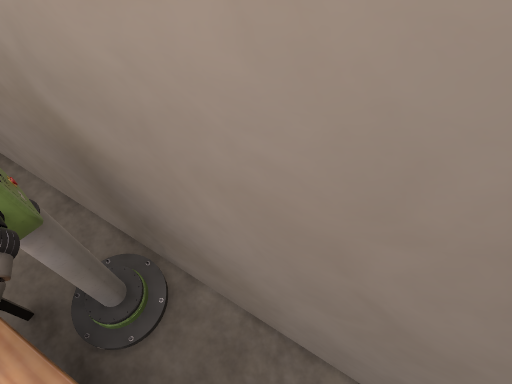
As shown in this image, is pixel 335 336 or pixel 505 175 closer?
pixel 505 175

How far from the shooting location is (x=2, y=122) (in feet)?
6.31

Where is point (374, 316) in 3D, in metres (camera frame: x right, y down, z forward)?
(0.337, 0.354, 1.082)

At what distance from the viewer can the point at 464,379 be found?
3.495 feet

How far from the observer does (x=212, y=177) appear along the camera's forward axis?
3.183ft

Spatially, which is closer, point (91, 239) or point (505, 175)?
point (505, 175)

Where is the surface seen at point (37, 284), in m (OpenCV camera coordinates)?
(-1.305, 0.553, 2.275)

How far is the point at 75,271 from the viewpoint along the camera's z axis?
1610 millimetres

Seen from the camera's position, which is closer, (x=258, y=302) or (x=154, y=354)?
(x=258, y=302)

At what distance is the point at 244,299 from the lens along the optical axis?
75.76 inches

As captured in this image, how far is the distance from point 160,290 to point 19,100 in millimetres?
1219

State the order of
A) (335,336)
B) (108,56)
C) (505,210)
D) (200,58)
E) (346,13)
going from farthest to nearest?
(335,336), (108,56), (200,58), (505,210), (346,13)

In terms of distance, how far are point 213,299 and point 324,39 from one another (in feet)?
6.30

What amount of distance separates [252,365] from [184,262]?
2.115 ft

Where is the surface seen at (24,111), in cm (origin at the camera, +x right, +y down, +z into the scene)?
(-92.0, -32.0, 151.4)

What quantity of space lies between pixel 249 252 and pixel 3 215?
743 millimetres

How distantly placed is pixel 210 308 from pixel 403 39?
197.1cm

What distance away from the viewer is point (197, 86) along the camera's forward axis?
0.69 meters

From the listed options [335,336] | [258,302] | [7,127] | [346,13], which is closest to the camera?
[346,13]

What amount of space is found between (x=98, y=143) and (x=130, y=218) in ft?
2.47

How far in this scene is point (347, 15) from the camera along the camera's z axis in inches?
16.53

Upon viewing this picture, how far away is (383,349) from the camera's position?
1270 millimetres

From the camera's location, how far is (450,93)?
1.385 ft
